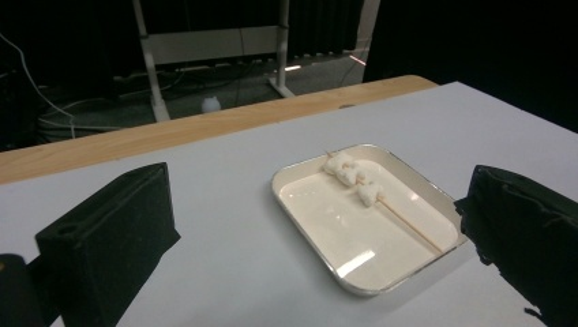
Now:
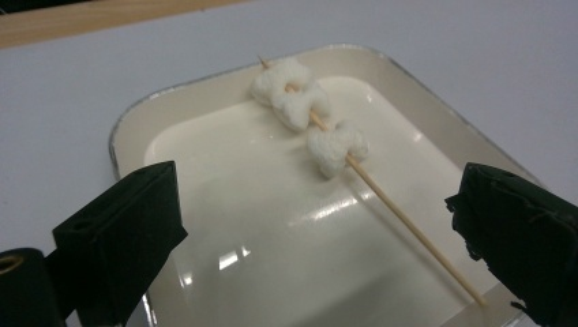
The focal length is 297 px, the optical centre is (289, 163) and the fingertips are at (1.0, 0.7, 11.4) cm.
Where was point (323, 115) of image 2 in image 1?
[362, 178]
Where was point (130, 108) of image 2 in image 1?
[274, 174]
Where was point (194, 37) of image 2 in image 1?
[279, 138]
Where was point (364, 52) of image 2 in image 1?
[376, 148]
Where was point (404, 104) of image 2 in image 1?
[398, 173]
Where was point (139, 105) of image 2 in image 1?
[278, 173]
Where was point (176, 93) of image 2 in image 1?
[293, 167]
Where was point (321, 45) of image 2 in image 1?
[354, 144]
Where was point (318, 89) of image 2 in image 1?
[358, 166]
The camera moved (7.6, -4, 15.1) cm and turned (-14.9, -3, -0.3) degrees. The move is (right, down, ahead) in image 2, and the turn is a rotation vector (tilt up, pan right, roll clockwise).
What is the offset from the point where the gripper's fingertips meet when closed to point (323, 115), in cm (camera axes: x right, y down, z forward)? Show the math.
In image 1: (362, 178)
Lens distortion: small
Without the rotation = (362, 178) rotated by (14.9, 3, 0.3) degrees = (381, 100)
Disparity in x = 381 - 323 = 58 px
Pixels from centre = 381 - 289 = 92 px
Depth = (focal length * move right - pixels from centre * move ahead) / disparity = (297 * 7.6 - 92 * 15.1) / 58 = (2257.2 - 1389.2) / 58 = 868 / 58 = 15.0 cm
Right of the camera = (x - centre x) * depth / focal length = (323 - 289) * 15.0 / 297 = 1.7 cm
Down from the camera = (y - centre y) * depth / focal length = (115 - 163) * 15.0 / 297 = -2.4 cm
From the fingertips = (right, down, depth) - fingertips = (1.7, -2.4, 15.0) - (1.0, 0.7, 11.4) = (0.7, -3.1, 3.6) cm
Is that point where the fingertips would close? no
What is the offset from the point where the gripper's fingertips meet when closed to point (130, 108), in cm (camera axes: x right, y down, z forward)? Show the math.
In image 1: (274, 174)
Lens distortion: small
Without the rotation = (274, 174) rotated by (14.9, 3, 0.3) degrees = (290, 96)
Disparity in x = 290 - 130 = 160 px
Pixels from centre = 290 - 289 = 1 px
Depth = (focal length * move right - pixels from centre * move ahead) / disparity = (297 * 7.6 - 1 * 15.1) / 160 = (2257.2 - 15.1) / 160 = 2242.1 / 160 = 14.0 cm
Right of the camera = (x - centre x) * depth / focal length = (130 - 289) * 14.0 / 297 = -7.5 cm
Down from the camera = (y - centre y) * depth / focal length = (108 - 163) * 14.0 / 297 = -2.6 cm
From the fingertips = (right, down, depth) - fingertips = (-7.5, -2.6, 14.0) - (1.0, 0.7, 11.4) = (-8.5, -3.3, 2.6) cm
Is that point where the fingertips would close? no
